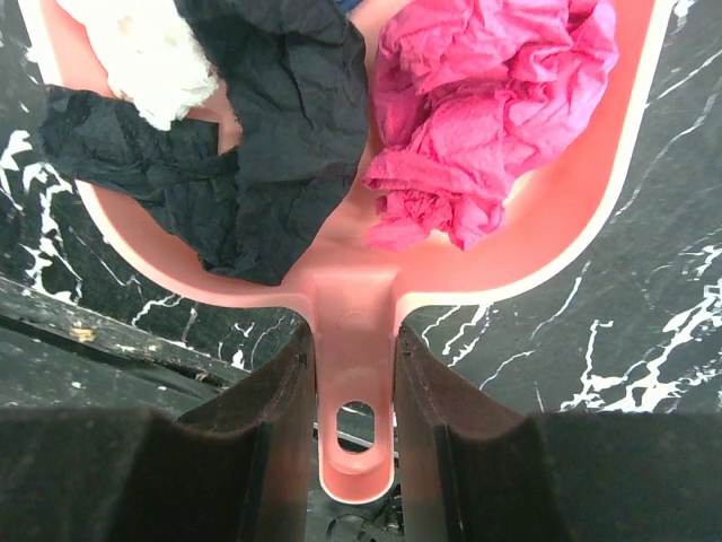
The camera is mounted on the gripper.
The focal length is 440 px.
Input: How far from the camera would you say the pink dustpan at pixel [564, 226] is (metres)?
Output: approx. 0.123 metres
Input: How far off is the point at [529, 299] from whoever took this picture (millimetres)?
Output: approx. 244 millimetres
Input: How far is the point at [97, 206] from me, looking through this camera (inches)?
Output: approx. 4.4 inches
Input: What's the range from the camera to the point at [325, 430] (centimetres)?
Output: approx. 14.7 centimetres
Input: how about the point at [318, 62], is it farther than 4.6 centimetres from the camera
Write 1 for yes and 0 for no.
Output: 1
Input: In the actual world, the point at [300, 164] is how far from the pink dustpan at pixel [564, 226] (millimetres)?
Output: approx. 75 millimetres
